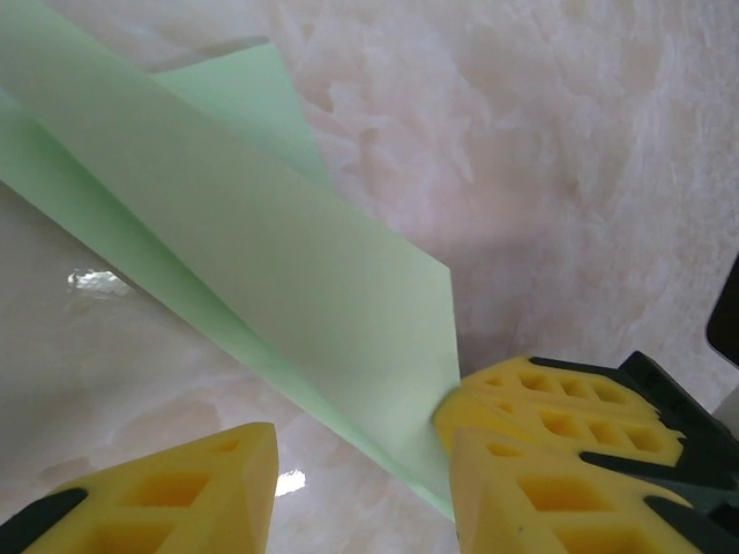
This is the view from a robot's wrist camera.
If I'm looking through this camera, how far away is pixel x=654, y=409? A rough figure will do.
13 centimeters or so.
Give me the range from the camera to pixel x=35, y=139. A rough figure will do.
About 9 centimeters from the camera.
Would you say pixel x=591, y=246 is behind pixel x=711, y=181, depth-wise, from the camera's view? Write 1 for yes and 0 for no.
0
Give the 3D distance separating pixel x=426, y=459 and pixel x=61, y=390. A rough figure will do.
Close to 9 centimeters.
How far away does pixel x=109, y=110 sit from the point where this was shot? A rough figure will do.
About 10 centimeters.
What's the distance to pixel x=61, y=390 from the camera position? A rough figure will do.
The depth is 10 centimeters.
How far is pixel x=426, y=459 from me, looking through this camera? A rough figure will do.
13 centimeters or so.
